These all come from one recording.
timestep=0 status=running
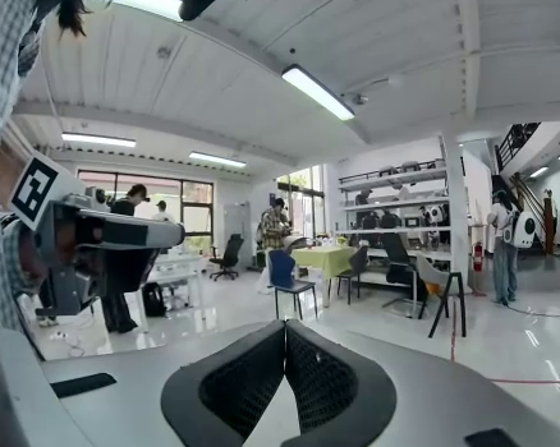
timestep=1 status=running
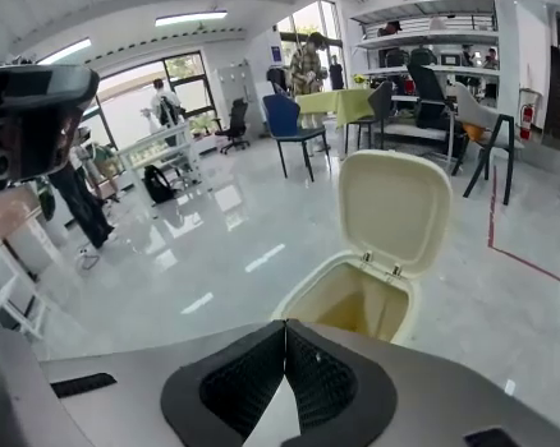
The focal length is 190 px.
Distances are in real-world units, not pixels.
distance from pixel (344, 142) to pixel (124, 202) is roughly 3.54 metres
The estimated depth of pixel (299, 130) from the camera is 1.77 metres.
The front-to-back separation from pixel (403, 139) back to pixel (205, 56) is 1.12 metres.
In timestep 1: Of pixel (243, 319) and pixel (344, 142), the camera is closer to pixel (243, 319).
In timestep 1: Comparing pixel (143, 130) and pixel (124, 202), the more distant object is pixel (143, 130).
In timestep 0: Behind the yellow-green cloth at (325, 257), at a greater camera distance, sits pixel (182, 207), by 2.48 metres.
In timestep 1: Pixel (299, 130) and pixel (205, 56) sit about 3.95 metres from each other.
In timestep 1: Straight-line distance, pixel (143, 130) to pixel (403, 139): 5.12 metres.
